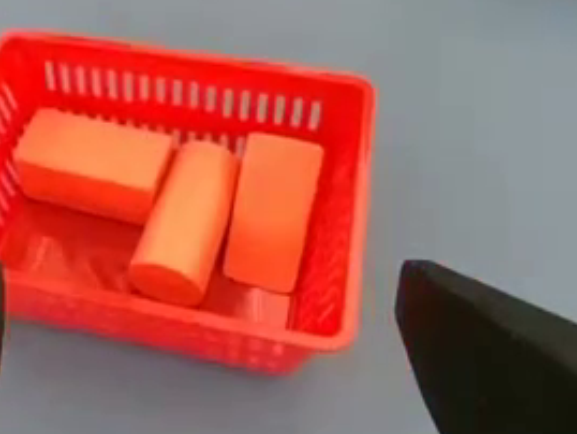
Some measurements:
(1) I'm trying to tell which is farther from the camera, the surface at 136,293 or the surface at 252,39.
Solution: surface at 252,39
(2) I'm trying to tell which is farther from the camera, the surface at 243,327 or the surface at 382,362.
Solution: surface at 382,362
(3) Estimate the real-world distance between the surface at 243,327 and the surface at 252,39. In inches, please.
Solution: 7
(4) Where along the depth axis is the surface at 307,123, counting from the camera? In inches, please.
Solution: 11
